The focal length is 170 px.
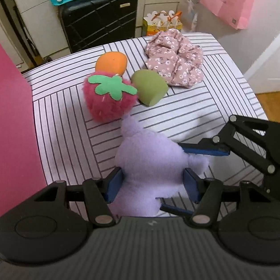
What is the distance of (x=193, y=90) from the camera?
227 millimetres

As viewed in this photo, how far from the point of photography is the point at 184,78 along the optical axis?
0.190 meters

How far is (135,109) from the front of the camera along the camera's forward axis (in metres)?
0.212

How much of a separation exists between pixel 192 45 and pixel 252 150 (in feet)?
0.593

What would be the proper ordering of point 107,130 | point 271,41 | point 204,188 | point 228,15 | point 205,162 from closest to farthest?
point 204,188, point 205,162, point 107,130, point 271,41, point 228,15

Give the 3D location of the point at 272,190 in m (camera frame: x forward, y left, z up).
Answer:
(0.104, -0.113, -0.046)

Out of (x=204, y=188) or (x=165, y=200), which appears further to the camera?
(x=165, y=200)

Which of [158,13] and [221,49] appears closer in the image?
[221,49]

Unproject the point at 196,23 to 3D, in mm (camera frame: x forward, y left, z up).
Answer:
(866, -370, 775)

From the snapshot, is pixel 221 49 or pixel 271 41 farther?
pixel 271 41

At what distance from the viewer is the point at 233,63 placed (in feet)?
0.839

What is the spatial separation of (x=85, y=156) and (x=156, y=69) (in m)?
0.141

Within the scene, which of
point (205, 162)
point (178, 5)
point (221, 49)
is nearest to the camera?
point (205, 162)

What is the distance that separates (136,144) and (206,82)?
0.159 m

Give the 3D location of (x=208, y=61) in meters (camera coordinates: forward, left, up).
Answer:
(0.249, -0.118, 0.137)

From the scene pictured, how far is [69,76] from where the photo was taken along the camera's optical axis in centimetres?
21.8

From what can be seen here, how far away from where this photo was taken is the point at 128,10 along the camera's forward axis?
0.583 meters

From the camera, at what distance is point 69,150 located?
190 millimetres

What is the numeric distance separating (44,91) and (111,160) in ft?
0.477

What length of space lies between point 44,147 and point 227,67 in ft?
1.049

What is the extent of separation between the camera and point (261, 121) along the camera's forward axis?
12.7cm

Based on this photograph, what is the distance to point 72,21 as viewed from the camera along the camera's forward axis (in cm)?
52.1

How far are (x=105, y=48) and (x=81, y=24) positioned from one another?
50.7cm
